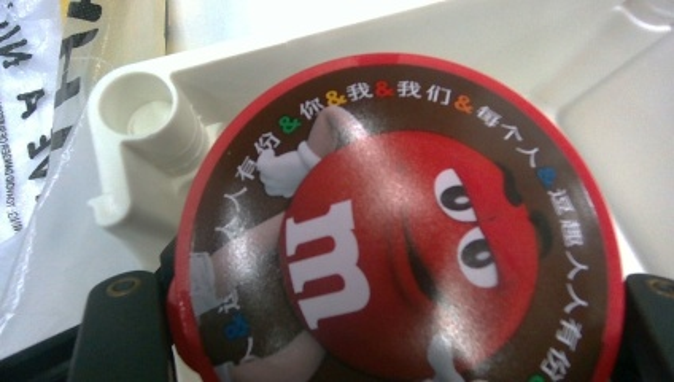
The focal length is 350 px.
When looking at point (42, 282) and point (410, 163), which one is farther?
point (42, 282)

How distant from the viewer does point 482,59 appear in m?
0.123

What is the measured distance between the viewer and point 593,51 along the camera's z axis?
0.453 feet

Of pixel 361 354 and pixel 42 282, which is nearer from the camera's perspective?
pixel 361 354

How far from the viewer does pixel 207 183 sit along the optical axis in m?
0.067

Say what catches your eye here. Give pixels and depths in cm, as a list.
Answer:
- round moulded corner post [150,120]: 7.7 cm

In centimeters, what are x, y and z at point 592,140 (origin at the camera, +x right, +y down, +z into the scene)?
(12.1, -2.3, 16.2)

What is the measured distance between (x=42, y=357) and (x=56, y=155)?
74 millimetres

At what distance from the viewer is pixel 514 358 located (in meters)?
0.060

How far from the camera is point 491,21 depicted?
10.4 centimetres

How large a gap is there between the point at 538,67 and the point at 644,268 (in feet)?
0.335

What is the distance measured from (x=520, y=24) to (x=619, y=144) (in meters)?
0.084

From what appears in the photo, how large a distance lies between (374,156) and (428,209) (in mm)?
14

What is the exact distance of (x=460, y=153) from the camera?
6.8 centimetres

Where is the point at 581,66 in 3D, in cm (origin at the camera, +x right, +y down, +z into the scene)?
(10.4, -5.3, 14.5)

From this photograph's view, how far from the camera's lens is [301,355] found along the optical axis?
0.198 ft

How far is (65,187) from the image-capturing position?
0.094 metres
